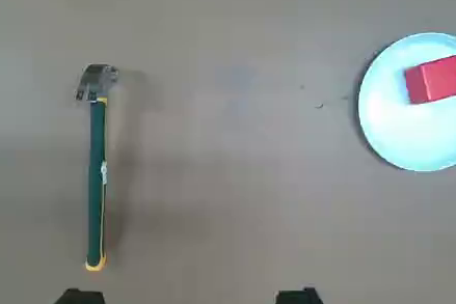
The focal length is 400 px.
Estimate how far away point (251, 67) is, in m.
0.553
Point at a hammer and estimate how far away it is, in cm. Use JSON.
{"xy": [96, 182], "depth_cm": 53.0}
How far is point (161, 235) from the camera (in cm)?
57.9
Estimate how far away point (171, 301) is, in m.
0.590
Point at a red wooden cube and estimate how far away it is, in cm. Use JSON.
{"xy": [434, 80], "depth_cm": 49.7}
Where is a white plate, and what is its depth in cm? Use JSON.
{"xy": [423, 135], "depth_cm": 55.4}
